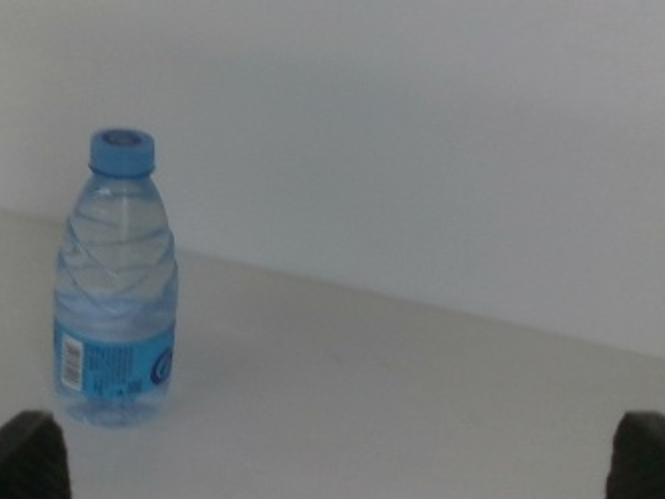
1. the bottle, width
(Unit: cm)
6.1 centimetres
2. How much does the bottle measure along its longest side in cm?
14.4 centimetres
